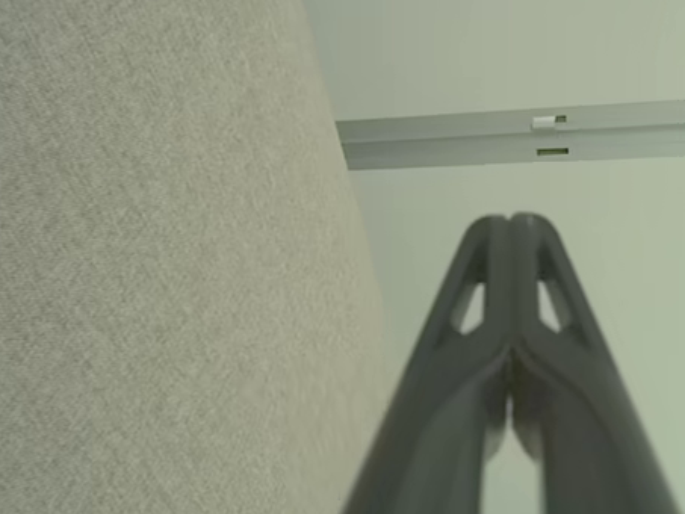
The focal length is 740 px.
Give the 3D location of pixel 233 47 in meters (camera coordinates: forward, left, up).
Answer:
(0.314, 0.044, 0.088)

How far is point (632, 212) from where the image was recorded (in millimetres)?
798

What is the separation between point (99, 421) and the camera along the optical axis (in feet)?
0.770

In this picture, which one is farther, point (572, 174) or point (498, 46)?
point (572, 174)

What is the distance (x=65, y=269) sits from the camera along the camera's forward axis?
0.222 meters

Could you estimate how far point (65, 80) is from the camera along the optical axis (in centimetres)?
22.1

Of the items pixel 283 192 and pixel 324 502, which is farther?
pixel 324 502

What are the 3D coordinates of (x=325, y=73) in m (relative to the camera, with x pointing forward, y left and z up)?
(0.767, 0.015, 0.191)

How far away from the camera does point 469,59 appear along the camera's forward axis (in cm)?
72.1

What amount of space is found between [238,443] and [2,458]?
4.68 inches

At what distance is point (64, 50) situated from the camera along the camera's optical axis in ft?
0.719

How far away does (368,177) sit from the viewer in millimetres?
846

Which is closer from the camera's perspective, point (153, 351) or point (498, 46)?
point (153, 351)

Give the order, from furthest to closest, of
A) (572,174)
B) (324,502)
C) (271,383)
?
(572,174) > (324,502) > (271,383)

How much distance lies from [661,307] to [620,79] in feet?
1.085

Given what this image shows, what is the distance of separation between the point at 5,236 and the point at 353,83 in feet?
1.964

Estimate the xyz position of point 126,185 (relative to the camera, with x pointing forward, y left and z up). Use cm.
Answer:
(24.6, 6.6, 2.3)

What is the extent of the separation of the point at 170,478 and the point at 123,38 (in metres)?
0.145

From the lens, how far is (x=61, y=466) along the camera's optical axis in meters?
0.221

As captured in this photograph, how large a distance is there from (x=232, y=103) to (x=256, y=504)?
0.166 m

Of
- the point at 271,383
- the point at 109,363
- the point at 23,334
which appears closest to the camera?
the point at 23,334

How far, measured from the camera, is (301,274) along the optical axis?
37.9cm

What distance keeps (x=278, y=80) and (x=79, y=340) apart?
0.583 ft
